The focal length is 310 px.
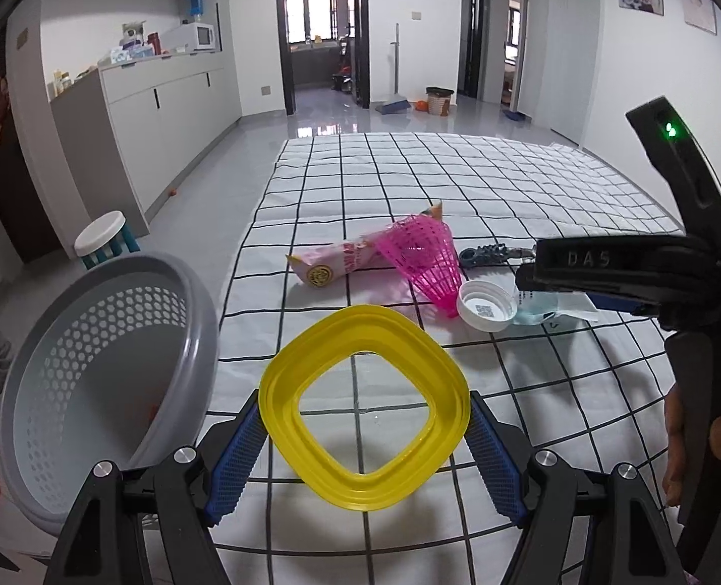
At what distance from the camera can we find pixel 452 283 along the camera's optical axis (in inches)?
8.38

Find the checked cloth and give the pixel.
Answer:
(467, 189)

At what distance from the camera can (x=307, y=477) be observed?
0.284 feet

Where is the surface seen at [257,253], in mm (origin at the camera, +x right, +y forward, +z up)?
(-91, 262, 36)

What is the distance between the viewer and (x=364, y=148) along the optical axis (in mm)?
468

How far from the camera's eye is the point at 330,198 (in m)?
0.333

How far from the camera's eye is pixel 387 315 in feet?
0.411

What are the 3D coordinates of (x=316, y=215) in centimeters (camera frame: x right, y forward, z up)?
(-4.5, 30.7, 7.8)

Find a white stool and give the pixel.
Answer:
[101,234]

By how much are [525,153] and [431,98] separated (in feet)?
8.298

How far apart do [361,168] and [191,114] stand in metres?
1.892

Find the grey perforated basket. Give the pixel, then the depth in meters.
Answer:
(200,330), 0.178 meters

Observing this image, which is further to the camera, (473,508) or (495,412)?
(495,412)

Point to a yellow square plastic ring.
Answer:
[316,375]

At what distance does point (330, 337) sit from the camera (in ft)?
0.401

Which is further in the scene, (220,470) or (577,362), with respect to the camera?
(577,362)

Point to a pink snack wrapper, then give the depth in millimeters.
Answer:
(336, 264), 220 millimeters

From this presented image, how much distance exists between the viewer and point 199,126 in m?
1.702

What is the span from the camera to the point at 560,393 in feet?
0.527

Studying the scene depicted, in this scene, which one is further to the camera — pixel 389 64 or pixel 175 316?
pixel 389 64

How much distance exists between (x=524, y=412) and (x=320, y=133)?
2.366 metres
